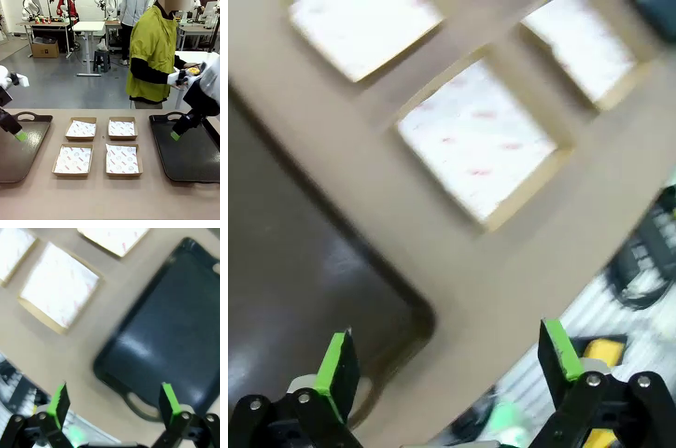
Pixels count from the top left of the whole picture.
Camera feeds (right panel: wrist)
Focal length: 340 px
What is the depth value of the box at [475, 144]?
From the viewpoint of this photo, the box at [475, 144] is 34.1 centimetres away.
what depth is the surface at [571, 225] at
Seen from the camera, the surface at [571, 225] lies at a depth of 36.5 centimetres.
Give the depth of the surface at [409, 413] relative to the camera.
The range from the camera to the surface at [409, 413] is 33.2 centimetres.
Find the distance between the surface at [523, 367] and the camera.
By my estimate, the surface at [523, 367] is 50.8 centimetres from the camera.
